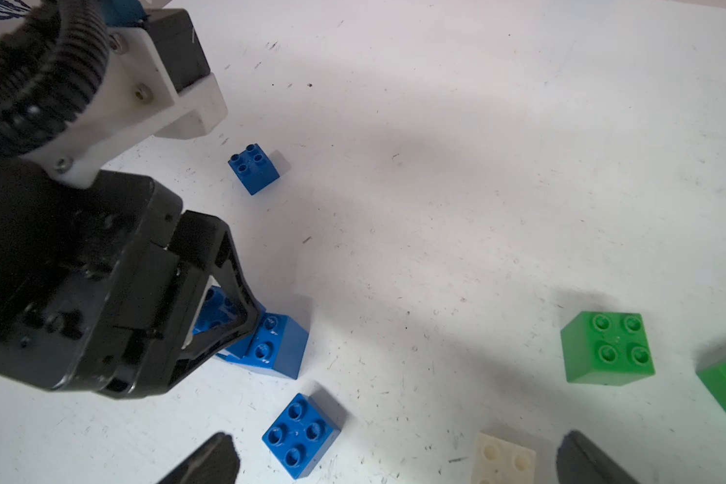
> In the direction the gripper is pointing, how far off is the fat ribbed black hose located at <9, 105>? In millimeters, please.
24 mm in the pointing direction.
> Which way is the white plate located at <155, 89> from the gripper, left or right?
It's left for the white plate located at <155, 89>.
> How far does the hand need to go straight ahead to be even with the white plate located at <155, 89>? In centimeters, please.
9.4 cm along the approach axis.
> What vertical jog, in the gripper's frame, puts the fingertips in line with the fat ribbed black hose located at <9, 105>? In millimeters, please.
You'd move 84 mm up.
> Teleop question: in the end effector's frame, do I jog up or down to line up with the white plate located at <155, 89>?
Move up.
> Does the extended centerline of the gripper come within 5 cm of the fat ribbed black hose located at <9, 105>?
no
